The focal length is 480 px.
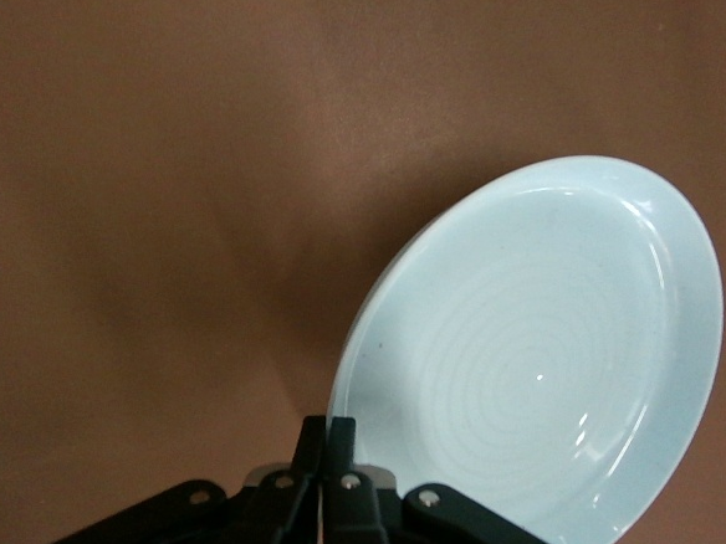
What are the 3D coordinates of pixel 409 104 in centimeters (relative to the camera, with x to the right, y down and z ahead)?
(2.1, -7.4, 21.2)

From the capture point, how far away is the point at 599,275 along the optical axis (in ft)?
0.61

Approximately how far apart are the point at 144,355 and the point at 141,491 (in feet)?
0.24

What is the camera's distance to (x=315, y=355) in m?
0.23

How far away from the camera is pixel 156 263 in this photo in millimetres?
216

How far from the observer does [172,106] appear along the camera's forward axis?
0.20 metres

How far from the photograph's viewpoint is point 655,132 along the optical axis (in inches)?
8.96

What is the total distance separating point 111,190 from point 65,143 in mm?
26

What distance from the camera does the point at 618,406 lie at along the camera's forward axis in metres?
0.21

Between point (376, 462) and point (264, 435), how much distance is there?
8.6 cm

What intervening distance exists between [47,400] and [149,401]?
0.05 m

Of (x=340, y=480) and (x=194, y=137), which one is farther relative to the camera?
(x=194, y=137)

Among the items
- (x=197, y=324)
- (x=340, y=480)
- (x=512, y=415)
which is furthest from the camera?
(x=197, y=324)

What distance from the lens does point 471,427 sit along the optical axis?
0.623 ft

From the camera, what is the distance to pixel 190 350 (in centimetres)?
22.6

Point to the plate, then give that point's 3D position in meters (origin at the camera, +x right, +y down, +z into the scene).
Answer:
[547,371], at (0.074, 0.040, 0.193)

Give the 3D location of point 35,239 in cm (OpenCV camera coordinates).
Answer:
(-14.3, -1.4, 20.8)

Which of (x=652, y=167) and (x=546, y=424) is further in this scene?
(x=652, y=167)
